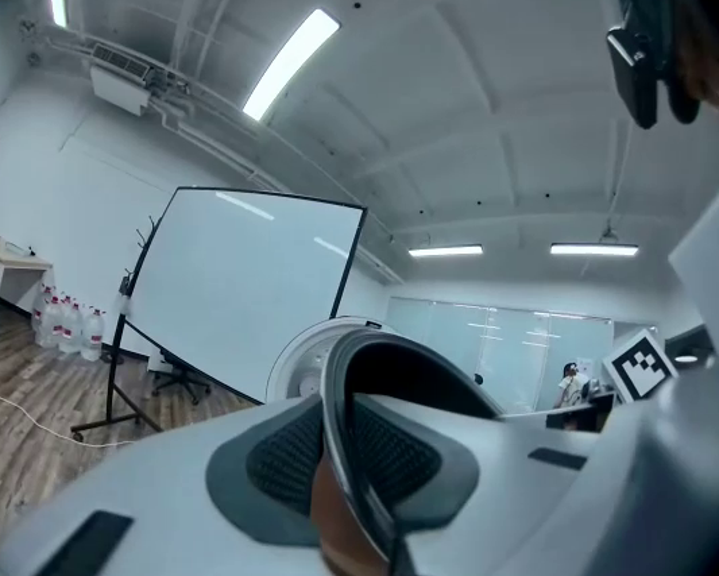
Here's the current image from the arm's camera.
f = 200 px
Farther one, pixel (347, 111) or pixel (242, 292)?
Pixel (347, 111).
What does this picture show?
It is a wide-angle view of a white-walled room with a board on a wheeled stand, seen past a gripper with dark textured pads.
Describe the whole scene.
The view is tilted and looks across a bright room with a wood-look floor and white walls, with a large framed board on a stand to the left. Clear plastic bottles are grouped on the floor at the far left, and a person is in the background on the right near glass panels. A pale gripper with dark pads and a curved, dark-rimmed object fill the foreground.
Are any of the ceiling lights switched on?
Yes, they are on.
So which is further, pixel (302, 140) or the whiteboard @ (239, 298)?
Pixel (302, 140).
What's the range from the camera to pixel (409, 300) in feet?
Approximately 15.1 ft.
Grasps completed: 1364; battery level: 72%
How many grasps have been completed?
1364 grasps have been completed.
